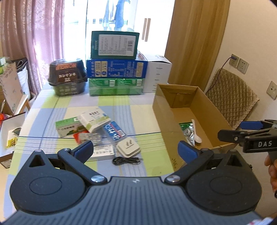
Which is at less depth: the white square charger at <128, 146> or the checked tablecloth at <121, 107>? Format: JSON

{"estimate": "white square charger"}

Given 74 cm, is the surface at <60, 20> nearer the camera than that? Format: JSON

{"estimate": false}

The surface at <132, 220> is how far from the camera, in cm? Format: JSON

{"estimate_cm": 3.5}

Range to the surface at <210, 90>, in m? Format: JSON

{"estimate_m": 0.891}

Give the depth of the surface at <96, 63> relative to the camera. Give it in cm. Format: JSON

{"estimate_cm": 51.0}

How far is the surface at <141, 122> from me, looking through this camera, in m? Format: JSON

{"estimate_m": 0.519}

